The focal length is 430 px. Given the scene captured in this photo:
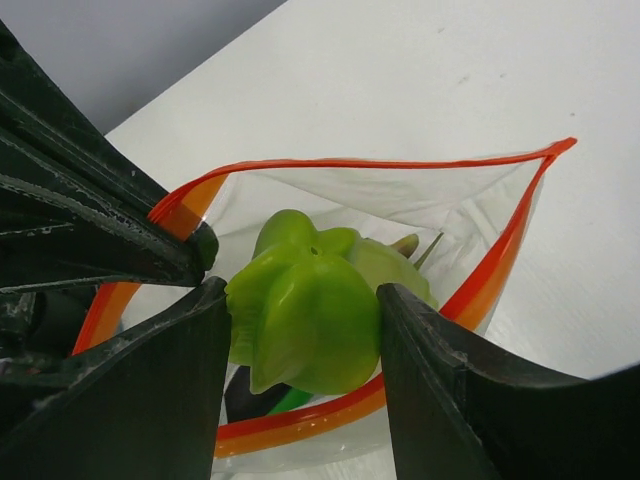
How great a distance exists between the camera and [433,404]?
8.4 centimetres

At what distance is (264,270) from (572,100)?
14.63 inches

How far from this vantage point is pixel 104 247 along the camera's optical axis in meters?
0.124

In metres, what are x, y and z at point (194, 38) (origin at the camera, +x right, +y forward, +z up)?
(-0.171, 0.578, 0.274)

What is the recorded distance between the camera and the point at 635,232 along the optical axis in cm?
32.6

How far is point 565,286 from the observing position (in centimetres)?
32.8

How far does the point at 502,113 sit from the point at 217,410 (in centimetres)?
37.6

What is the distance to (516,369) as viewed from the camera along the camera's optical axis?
7.3cm

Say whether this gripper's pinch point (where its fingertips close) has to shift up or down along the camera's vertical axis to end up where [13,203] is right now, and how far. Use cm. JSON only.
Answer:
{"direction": "up", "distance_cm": 2.8}

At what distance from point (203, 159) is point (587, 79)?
1.293 feet

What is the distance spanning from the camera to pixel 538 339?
0.321 meters

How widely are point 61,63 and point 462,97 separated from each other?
0.482 m

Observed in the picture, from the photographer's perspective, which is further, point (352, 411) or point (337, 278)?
point (352, 411)

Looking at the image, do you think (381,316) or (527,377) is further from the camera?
(381,316)

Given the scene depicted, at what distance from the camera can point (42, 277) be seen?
0.137m

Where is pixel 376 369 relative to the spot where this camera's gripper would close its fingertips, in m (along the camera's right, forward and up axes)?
(0.026, 0.010, -0.030)

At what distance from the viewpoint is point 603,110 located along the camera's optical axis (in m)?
0.368

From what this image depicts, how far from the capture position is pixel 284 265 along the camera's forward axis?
0.418 ft

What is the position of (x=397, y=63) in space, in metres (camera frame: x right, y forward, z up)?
(0.082, 0.458, 0.188)

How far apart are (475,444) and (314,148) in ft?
1.343

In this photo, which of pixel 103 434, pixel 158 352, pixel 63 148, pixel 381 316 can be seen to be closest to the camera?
pixel 103 434

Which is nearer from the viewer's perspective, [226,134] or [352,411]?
[352,411]

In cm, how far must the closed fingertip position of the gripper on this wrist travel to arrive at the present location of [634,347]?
27.4

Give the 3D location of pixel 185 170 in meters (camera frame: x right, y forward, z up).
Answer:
(-0.158, 0.503, 0.082)

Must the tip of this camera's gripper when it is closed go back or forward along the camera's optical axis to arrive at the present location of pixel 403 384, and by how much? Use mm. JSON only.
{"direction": "back", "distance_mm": 40}

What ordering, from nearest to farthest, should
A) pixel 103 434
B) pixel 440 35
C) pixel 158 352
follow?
pixel 103 434 → pixel 158 352 → pixel 440 35

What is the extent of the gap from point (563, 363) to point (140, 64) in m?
0.590
